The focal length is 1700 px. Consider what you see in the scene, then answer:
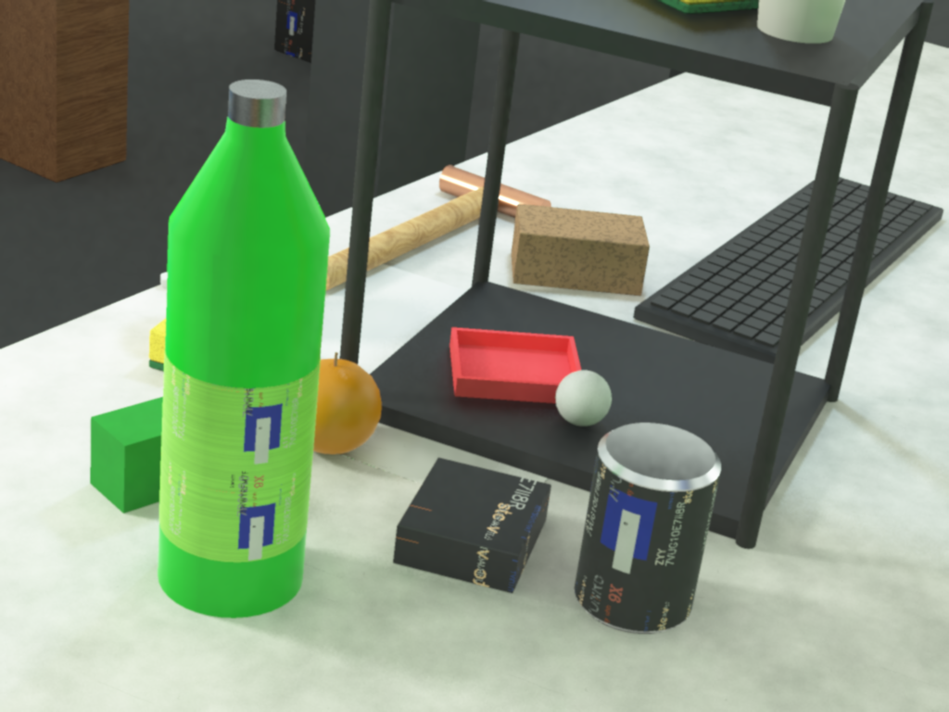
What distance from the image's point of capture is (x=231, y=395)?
0.930 m

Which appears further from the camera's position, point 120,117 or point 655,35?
point 120,117

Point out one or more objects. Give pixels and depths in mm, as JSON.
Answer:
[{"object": "bottle", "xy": [241, 368], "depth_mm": 922}, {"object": "keyboard", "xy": [762, 268], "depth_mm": 1505}]

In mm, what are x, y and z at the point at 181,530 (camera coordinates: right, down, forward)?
(-169, 101, 981)

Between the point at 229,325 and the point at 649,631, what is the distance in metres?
0.321

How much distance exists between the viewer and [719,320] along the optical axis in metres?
1.399

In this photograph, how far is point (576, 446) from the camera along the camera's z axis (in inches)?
46.97

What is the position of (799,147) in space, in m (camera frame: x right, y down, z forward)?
(0.354, -0.227, 1.853)

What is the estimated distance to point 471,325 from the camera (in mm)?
1343

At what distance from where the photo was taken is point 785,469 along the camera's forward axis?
3.986ft

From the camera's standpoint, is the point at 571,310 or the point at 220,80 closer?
the point at 571,310

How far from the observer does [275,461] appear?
0.958m

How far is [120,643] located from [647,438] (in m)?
0.331

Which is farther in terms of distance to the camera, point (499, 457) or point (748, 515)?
point (499, 457)

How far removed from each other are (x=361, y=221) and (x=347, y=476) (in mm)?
173

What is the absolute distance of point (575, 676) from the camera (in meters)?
0.987

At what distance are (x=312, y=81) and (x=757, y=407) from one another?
1.762 metres

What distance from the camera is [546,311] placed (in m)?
1.382
